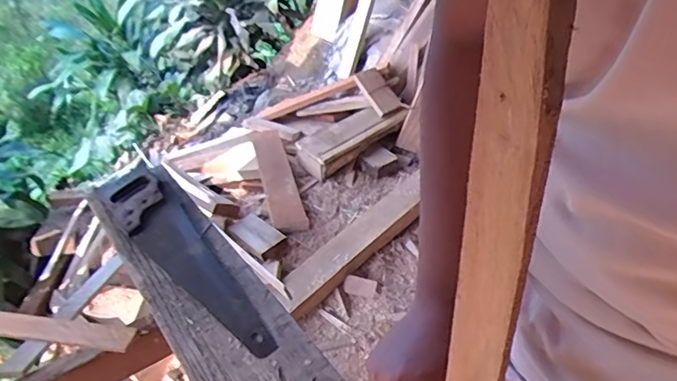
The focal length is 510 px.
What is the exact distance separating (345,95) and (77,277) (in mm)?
1264

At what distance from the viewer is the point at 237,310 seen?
0.725 meters

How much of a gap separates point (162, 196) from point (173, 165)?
1.282 metres

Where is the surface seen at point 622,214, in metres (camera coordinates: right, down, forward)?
(0.145, 0.013, 0.261)

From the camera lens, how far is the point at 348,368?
4.422 ft

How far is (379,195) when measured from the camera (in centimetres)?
182.9

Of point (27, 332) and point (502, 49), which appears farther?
point (27, 332)

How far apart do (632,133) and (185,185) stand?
1.749 metres

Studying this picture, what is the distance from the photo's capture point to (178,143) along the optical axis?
2588mm

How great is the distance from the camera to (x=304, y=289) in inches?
56.82

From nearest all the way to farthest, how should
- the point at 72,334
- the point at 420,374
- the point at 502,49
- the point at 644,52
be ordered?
the point at 502,49 < the point at 644,52 < the point at 420,374 < the point at 72,334

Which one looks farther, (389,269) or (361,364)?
(389,269)

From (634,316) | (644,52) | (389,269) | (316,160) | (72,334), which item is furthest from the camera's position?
(316,160)

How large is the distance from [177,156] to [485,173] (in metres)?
2.227

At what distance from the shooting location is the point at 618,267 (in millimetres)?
284

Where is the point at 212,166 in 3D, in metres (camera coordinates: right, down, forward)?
(-0.505, -0.095, 2.048)

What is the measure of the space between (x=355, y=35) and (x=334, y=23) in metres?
0.188

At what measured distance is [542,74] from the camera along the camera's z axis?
0.190 metres

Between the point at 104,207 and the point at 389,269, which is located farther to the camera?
the point at 389,269

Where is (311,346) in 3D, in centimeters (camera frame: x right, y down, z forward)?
(-3.5, 20.3, 66.8)

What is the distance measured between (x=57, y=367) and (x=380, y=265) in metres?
0.997

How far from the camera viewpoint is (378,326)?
140.8 cm

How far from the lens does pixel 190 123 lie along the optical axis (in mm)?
2838
